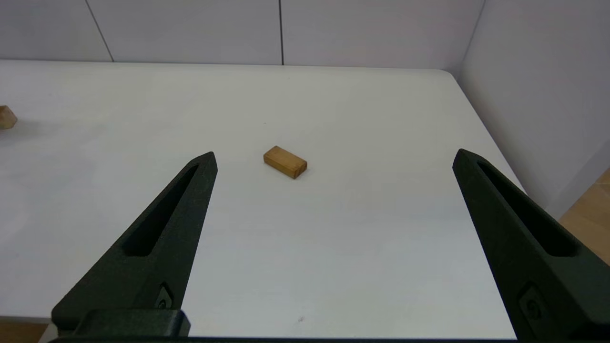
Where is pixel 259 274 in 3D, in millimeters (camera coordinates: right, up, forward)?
(-49, -106, 322)

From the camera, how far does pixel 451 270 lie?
326 millimetres

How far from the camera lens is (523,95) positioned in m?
0.46

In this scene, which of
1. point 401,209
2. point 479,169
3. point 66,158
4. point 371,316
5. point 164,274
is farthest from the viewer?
point 66,158

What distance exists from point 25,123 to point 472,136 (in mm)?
764

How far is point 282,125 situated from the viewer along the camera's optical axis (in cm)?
52.9

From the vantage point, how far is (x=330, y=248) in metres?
0.34

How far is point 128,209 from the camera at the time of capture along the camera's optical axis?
1.268 feet

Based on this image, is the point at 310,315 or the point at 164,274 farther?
the point at 310,315

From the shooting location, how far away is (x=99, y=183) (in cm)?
42.1

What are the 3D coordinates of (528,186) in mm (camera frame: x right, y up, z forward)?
(320, -18, 440)

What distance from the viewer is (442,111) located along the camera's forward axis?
1.857 feet

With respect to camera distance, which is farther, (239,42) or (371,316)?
(239,42)

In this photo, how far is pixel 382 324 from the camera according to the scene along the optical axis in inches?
11.20

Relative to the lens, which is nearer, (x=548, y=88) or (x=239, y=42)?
(x=548, y=88)

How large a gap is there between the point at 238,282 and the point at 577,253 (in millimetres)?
290

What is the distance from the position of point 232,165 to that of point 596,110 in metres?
0.45

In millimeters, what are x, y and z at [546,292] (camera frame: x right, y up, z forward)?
(57, -28, 72)

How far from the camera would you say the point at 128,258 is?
0.07 m

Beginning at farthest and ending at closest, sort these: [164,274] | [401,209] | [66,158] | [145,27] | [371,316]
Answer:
[145,27], [66,158], [401,209], [371,316], [164,274]

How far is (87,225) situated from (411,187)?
412 millimetres

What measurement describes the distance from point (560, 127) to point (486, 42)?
25.6cm

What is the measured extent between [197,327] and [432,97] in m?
0.56
